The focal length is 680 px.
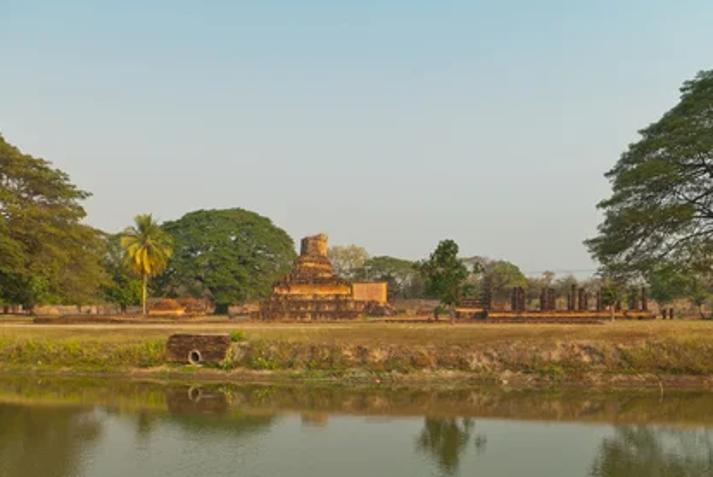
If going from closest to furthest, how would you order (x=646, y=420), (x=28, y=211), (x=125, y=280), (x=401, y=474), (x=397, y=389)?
(x=401, y=474) → (x=646, y=420) → (x=397, y=389) → (x=28, y=211) → (x=125, y=280)

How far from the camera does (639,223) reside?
24.4 meters

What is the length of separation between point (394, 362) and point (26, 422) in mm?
11028

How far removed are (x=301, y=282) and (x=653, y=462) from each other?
3236cm

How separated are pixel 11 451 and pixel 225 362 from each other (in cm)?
1065

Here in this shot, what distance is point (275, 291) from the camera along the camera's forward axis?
42909 millimetres

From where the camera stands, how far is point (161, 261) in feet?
161

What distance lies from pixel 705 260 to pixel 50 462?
22.2 m

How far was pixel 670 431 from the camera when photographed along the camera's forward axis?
14256 millimetres

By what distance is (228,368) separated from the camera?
22243 mm

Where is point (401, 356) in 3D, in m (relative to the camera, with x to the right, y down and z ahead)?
(1.46, 3.86, 22.02)

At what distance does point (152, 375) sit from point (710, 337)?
17.9 meters

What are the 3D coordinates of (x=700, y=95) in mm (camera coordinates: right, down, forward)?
(12709, -5249, 25384)

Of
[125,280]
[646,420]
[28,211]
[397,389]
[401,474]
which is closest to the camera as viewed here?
[401,474]

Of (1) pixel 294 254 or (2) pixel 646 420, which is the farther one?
(1) pixel 294 254

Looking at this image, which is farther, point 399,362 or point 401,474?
point 399,362

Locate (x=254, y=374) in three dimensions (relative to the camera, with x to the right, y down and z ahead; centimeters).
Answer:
(-329, 439, 2189)

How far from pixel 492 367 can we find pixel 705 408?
6366mm

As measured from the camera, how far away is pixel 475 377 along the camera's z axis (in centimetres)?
2111

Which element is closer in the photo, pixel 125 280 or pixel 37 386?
pixel 37 386

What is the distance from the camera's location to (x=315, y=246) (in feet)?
153

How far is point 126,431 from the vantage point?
13.9m

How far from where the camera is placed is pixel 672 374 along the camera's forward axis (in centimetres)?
2045
